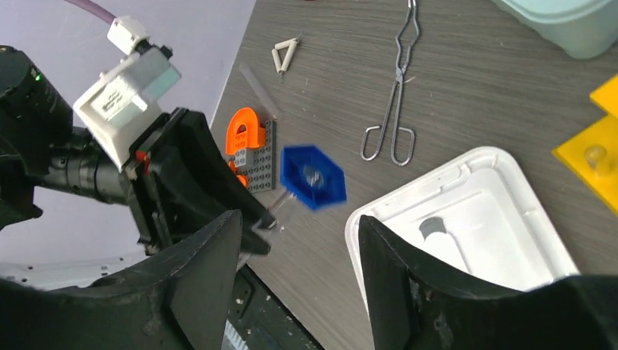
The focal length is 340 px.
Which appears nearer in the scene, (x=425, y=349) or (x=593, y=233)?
(x=425, y=349)

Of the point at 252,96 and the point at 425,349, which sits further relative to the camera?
the point at 252,96

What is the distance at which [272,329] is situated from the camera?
53.9cm

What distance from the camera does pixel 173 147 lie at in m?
0.235

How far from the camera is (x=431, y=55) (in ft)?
1.418

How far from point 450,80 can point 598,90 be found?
0.593 ft

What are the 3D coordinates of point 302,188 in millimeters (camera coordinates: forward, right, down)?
(230, -5, 9)

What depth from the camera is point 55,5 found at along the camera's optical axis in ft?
1.891

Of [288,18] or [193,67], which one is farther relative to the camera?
[193,67]

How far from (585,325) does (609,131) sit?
348 mm

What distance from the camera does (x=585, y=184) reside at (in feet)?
1.013

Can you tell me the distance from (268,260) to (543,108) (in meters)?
0.434

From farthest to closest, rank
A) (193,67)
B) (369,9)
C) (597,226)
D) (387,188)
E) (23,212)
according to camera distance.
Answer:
(193,67) → (369,9) → (387,188) → (597,226) → (23,212)

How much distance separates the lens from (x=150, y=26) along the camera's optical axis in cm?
67.3

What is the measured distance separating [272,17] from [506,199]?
0.542 meters

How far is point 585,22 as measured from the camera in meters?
0.238

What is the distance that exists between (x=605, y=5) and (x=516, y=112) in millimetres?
152

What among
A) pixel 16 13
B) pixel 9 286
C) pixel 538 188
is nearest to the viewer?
pixel 9 286

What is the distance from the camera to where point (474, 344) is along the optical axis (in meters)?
0.054

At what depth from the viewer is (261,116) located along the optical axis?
0.646 meters

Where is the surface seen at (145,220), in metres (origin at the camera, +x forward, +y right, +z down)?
(0.252, -0.122, 0.034)

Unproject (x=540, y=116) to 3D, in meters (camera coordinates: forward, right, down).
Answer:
(0.341, 0.230, -0.059)

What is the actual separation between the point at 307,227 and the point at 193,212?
0.291 meters
